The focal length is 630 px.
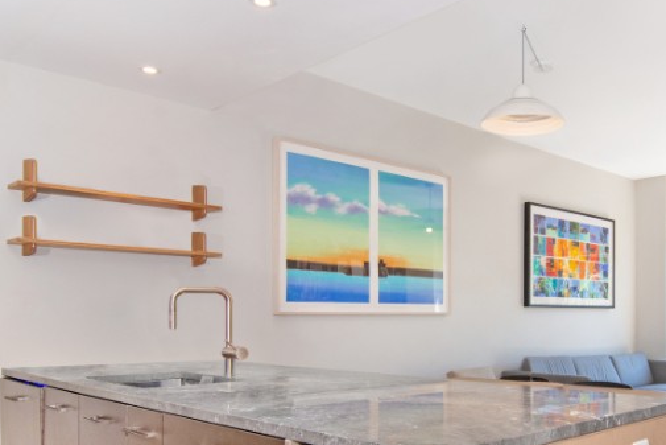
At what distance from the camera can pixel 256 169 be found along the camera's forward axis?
3.83 m

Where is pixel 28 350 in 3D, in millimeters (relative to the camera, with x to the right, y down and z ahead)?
(-1359, 610, 3189)

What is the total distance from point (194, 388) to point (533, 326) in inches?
151

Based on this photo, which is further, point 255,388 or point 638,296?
point 638,296

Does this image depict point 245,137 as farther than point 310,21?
Yes

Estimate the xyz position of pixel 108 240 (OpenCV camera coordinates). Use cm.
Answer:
(-106, 12, 341)

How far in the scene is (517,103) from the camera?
2943mm

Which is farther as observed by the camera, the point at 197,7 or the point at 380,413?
the point at 197,7

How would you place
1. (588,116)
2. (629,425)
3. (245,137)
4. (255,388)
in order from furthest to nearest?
(588,116) → (245,137) → (255,388) → (629,425)

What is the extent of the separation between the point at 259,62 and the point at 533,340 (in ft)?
11.2

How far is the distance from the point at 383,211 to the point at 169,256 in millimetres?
1404

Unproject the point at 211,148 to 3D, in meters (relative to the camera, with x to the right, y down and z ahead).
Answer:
(-0.62, -0.38, 3.73)

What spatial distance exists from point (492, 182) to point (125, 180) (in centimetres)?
282

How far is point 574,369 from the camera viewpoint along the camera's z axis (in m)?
5.08

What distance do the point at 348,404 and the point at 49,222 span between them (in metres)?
2.20

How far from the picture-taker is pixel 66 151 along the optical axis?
11.0ft

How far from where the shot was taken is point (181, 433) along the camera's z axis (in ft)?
5.47

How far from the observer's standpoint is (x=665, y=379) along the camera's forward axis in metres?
5.64

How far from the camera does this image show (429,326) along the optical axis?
175 inches

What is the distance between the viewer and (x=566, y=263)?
5.61 m

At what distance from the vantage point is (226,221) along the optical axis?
3689 mm

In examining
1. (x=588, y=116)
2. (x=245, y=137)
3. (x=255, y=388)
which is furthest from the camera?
(x=588, y=116)

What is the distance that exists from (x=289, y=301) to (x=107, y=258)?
0.96 m
